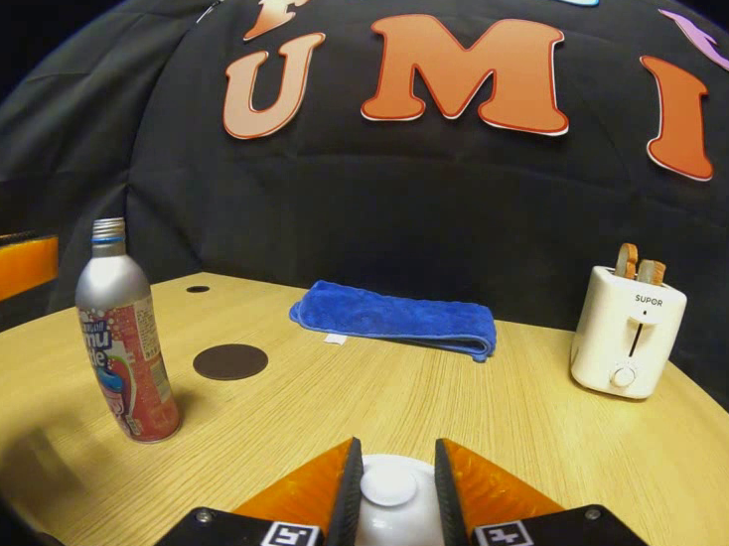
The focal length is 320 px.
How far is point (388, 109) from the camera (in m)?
0.463
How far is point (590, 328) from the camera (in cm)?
34.7
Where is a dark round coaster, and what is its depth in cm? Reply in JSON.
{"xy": [230, 361], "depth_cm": 36.8}
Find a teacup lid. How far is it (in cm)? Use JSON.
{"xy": [392, 518], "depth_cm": 10.4}
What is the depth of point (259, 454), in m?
0.223
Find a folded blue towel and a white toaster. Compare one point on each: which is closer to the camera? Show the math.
Folded blue towel: at (396, 317), depth: about 52.5 cm
White toaster: at (628, 330), depth: about 29.5 cm
Depths: 29.5 < 52.5
Closer to the camera: white toaster
